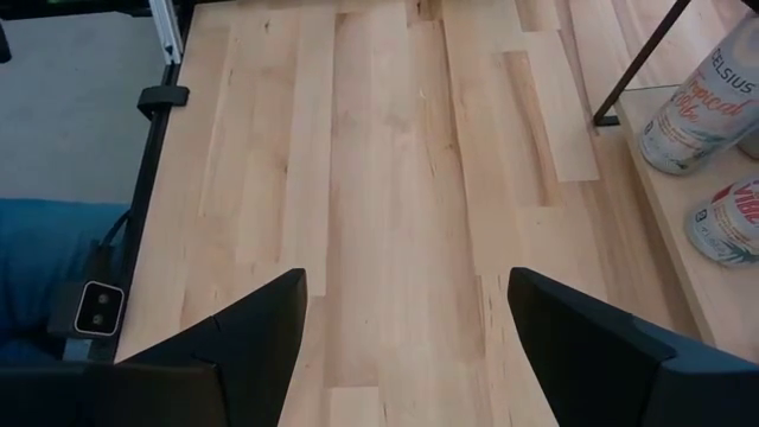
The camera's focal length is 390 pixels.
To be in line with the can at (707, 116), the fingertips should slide 23.6 centimeters right.
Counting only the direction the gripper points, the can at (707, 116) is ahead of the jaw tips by 19.8 centimeters.
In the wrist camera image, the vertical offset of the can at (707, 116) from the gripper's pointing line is 2.5 centimeters up.
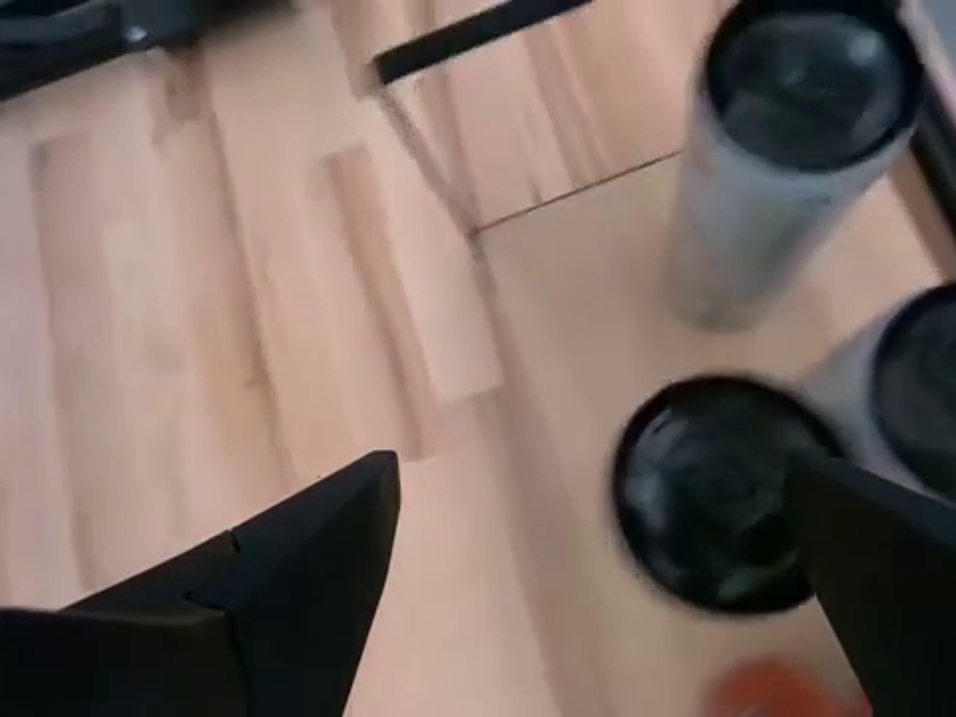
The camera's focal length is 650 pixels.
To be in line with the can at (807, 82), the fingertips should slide 5.5 centimeters right.
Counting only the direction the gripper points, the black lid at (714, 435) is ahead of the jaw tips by 3.3 centimeters.
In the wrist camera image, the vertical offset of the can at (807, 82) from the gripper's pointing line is 6.5 centimeters up.
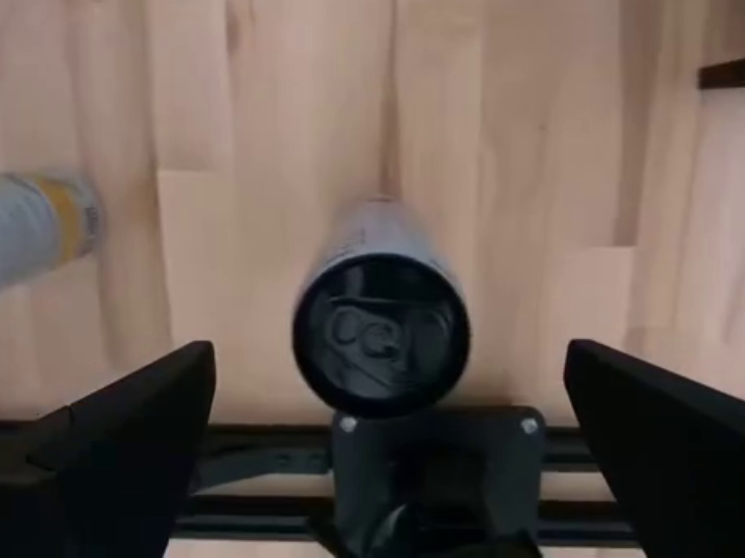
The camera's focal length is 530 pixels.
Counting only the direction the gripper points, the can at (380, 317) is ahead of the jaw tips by 4.6 centimeters.
